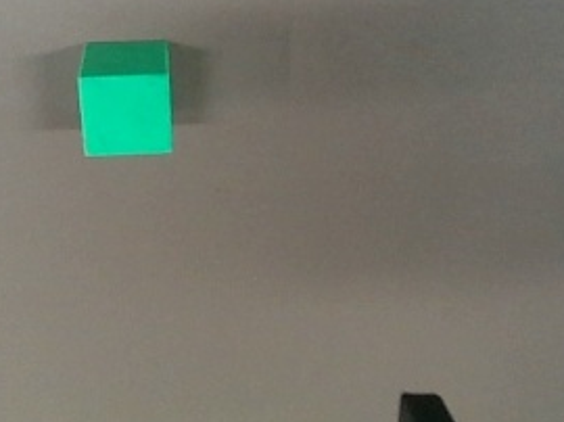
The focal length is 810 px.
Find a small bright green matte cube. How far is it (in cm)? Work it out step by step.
Pixel: (126, 76)
Endpoints: (122, 43), (127, 156)
Span in pixels = sqrt((127 - 122)^2 + (156 - 43)^2) = 113 px
Physical span ≈ 4.4 cm
Distance = focal length * physical span / span in pixels = 810 * 4.4 / 113 = 31.5 cm
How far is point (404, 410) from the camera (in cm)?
14.7
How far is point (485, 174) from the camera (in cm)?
36.4
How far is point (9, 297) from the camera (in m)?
0.38
